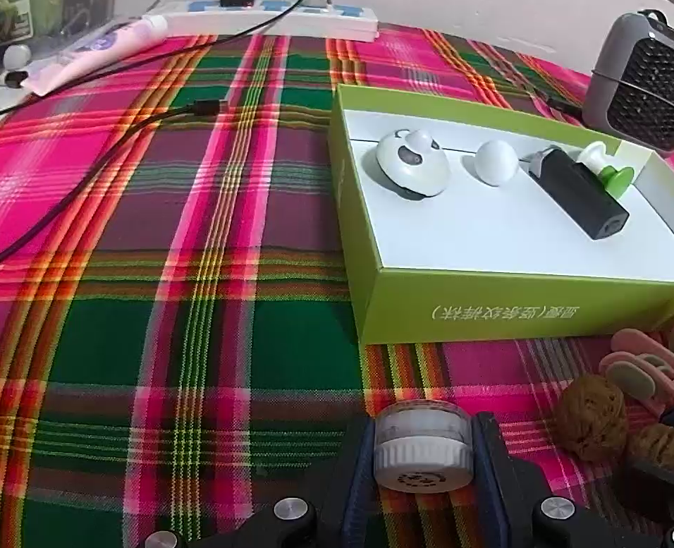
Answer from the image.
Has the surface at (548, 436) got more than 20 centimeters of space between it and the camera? Nope
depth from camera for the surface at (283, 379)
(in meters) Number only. 0.137
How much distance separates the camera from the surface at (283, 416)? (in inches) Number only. 5.0
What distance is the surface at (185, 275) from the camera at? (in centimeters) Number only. 16.4
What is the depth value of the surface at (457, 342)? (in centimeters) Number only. 15.4
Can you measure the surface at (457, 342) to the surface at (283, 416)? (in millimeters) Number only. 70
